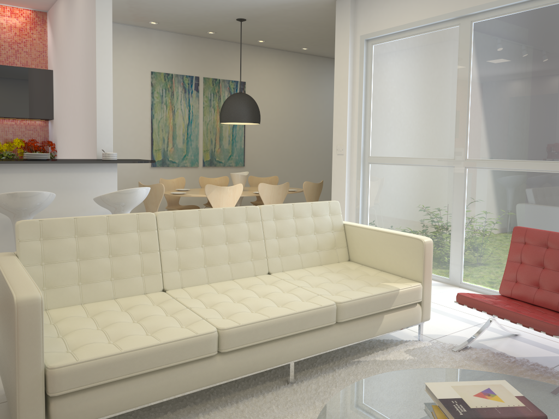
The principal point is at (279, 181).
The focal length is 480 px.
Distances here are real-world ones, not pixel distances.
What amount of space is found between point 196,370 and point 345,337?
98 centimetres

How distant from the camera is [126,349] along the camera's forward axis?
213 centimetres

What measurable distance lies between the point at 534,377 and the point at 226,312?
1.87 metres

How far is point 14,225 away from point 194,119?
187 inches

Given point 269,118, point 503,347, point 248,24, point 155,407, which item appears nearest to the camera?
point 155,407

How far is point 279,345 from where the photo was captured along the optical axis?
2.62 meters

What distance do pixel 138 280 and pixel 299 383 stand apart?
3.69 feet

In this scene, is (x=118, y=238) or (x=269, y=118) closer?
(x=118, y=238)

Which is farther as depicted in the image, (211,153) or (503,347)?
(211,153)

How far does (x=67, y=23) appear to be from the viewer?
18.7 feet

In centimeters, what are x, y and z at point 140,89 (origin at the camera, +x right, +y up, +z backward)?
(-217, 143, -751)

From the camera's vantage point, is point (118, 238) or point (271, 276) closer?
point (118, 238)

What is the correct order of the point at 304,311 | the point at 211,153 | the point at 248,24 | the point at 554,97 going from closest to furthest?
the point at 304,311 < the point at 554,97 < the point at 248,24 < the point at 211,153

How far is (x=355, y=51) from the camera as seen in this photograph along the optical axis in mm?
5838

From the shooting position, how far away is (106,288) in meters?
2.80

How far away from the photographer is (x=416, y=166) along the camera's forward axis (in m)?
5.21

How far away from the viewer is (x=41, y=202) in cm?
348

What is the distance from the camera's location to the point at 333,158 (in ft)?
19.9

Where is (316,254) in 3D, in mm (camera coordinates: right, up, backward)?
(288, -566, -3717)

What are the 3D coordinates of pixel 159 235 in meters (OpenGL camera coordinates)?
(-0.76, -0.35, -3.04)

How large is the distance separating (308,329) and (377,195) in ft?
10.5

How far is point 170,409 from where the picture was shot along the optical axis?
2447 millimetres

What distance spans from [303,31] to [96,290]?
19.3 feet
